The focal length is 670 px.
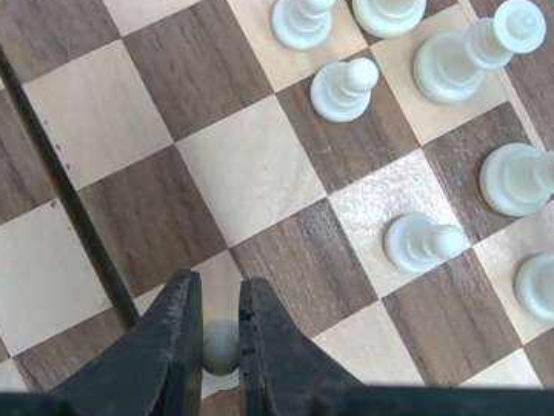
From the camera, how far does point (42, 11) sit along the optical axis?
16.7cm

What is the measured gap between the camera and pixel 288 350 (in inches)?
3.90

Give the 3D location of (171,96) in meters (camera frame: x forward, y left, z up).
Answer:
(0.172, 0.028, 0.029)

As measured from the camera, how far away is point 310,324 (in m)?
0.174

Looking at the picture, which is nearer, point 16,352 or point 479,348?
point 16,352

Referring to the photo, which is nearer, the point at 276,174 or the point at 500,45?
the point at 500,45

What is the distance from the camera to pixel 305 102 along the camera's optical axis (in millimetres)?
179

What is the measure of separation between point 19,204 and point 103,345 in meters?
0.041

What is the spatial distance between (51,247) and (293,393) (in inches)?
3.99

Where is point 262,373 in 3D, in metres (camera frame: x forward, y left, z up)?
(0.090, 0.002, -0.023)

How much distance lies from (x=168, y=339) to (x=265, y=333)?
0.051 ft

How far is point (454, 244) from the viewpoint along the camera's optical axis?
17.2cm

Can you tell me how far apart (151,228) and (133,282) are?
0.047ft

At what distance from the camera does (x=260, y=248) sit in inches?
6.82

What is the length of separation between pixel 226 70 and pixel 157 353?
9.7 cm

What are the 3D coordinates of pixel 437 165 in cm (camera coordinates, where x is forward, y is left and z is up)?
(18.5, -4.3, 1.1)

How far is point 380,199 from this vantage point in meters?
0.181

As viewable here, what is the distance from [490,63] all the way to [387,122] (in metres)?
0.031

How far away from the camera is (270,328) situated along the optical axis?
0.109m

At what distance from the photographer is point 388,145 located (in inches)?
7.18
